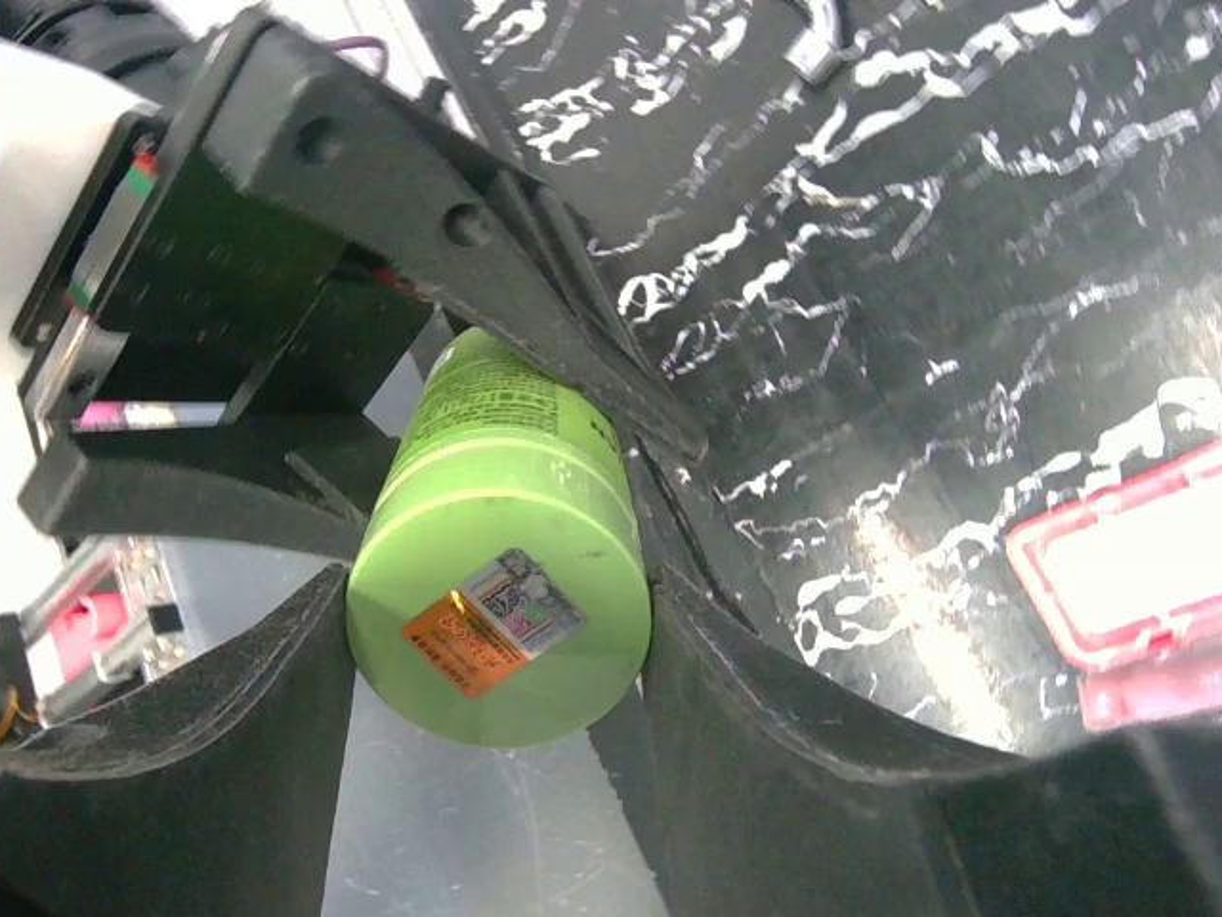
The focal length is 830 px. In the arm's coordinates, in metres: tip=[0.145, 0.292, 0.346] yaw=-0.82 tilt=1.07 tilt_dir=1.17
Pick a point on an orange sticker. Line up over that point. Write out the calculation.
Orange sticker: at (451, 631)
Spot straight below the gripper: (500, 572)
Gap right in the picture ≈ 0.002 m
Gap up in the picture ≈ -0.008 m
Picture right, in the arm's axes = (cos(yaw), sin(yaw)) = (cos(-0.82), sin(-0.82)) = (0.682, -0.731)
Picture up, in the arm's axes = (-sin(yaw), cos(yaw)) = (0.731, 0.682)
Move = gap right × picture right + gap up × picture up = 0.002 × (0.682, -0.731) + (-0.008) × (0.731, 0.682) = (-0.004, -0.007) m
Target = tip + move = (0.145, 0.292) + (-0.004, -0.007) = (0.141, 0.285) m
Distance to move = √((-0.004)² + (-0.007)²) = 0.008 m
Lined up to begin with (within 0.02 m)? 0.008 < 0.02, so yes
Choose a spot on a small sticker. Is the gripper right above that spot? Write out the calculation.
Small sticker: at (501, 619)
Spot straight below the gripper: (500, 572)
Gap right in the picture ≈ 0.009 m
Gap up in the picture ≈ -0.006 m
Picture right, in the arm's axes = (cos(yaw), sin(yaw)) = (cos(-0.82), sin(-0.82)) = (0.682, -0.731)
Picture up, in the arm's axes = (-sin(yaw), cos(yaw)) = (0.731, 0.682)
Move = gap right × picture right + gap up × picture up = 0.009 × (0.682, -0.731) + (-0.006) × (0.731, 0.682) = (0.002, -0.011) m
Target = tip + move = (0.145, 0.292) + (0.002, -0.011) = (0.147, 0.281) m
Distance to move = √(0.002² + (-0.011)²) = 0.011 m
Lined up (within 0.02 m)? 0.011 < 0.02, so yes
